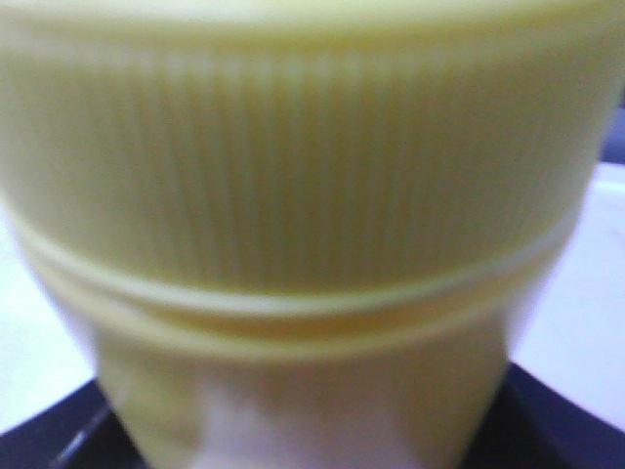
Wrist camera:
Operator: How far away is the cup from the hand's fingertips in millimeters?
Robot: 37
